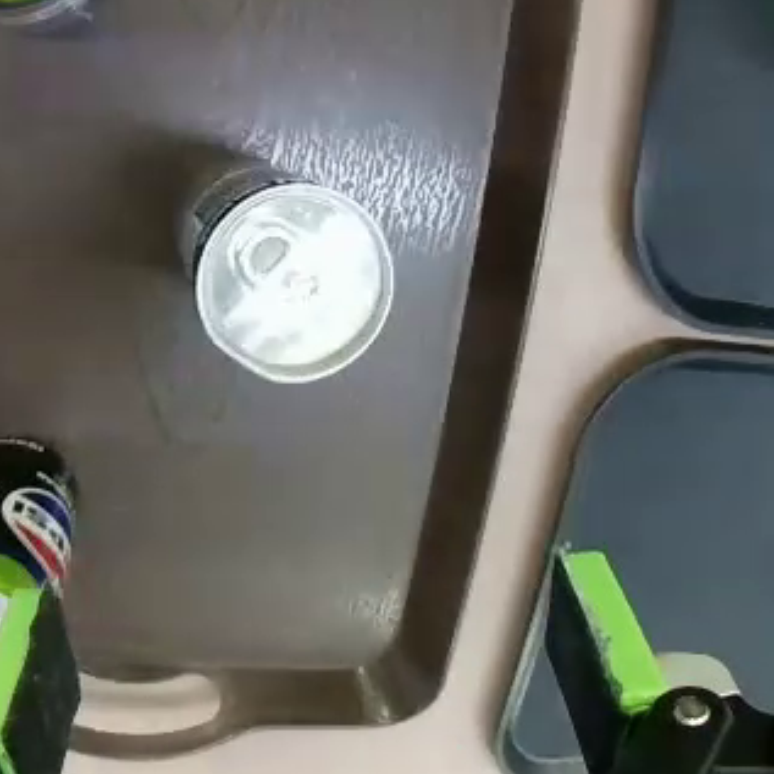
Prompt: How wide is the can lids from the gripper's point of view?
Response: About 5.2 cm

